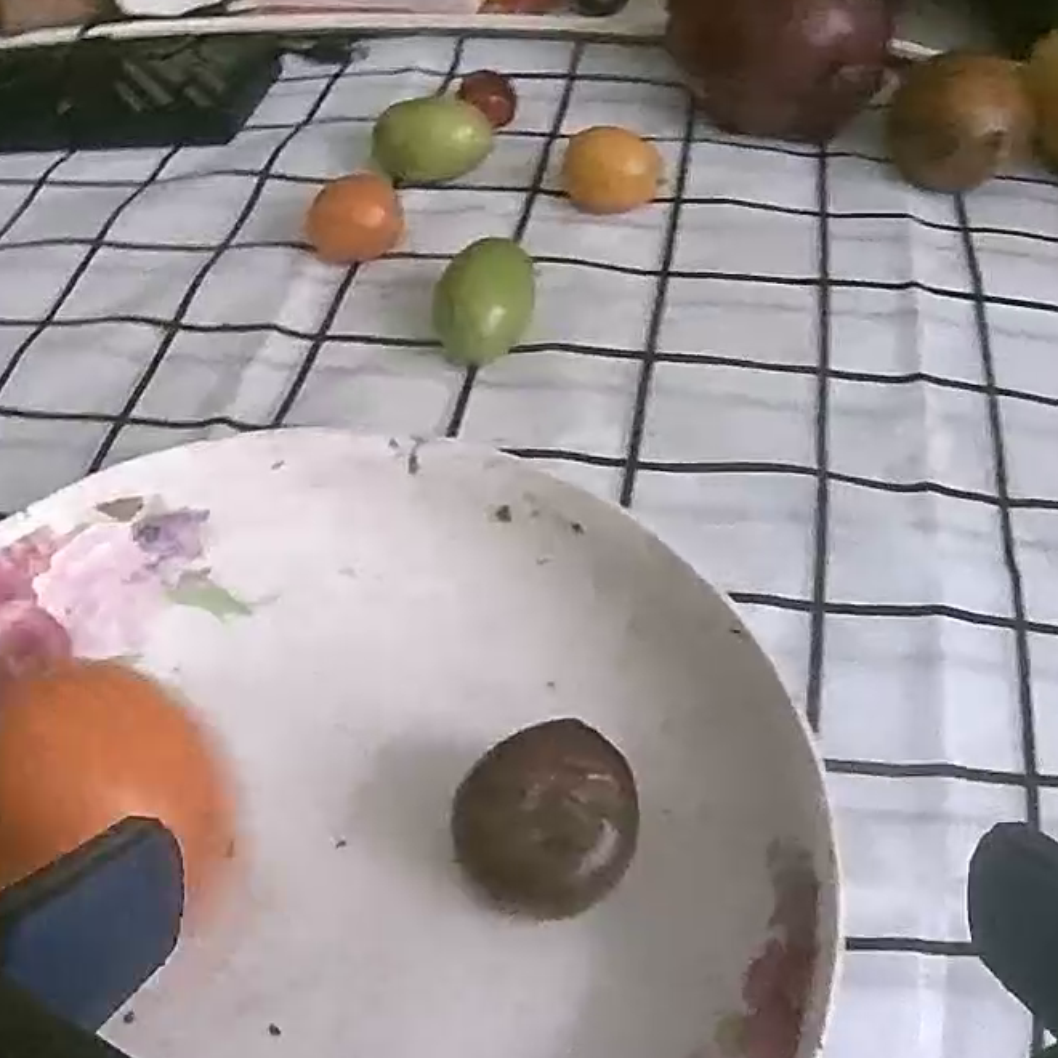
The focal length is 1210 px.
Q1. Which lies at the greater depth: the white floral plate or the dark brown fruit at (545, 810)? Format: JSON
A1. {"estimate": "white floral plate"}

Q2. Please check if the dark brown fruit at (545, 810)'s width goes beyond 2.3 inches. Format: JSON
A2. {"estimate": false}

